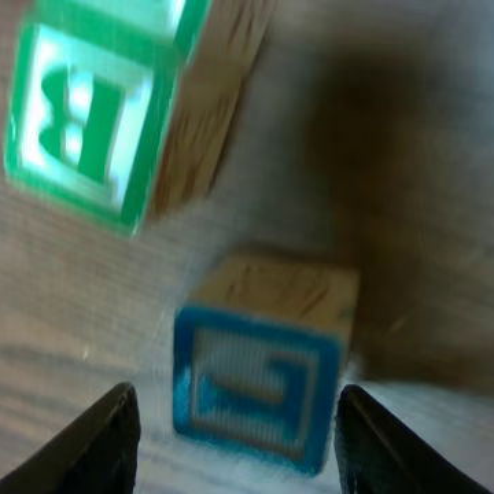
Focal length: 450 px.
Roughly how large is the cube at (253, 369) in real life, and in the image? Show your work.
Actual span ~ 4.0 cm
Opposite edges: (237, 449), (277, 259)
Span in the image = sqrt((277 - 237)**2 + (449 - 259)**2) = 194 px
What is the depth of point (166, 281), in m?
0.11
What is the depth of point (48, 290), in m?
0.13
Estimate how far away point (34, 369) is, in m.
0.14
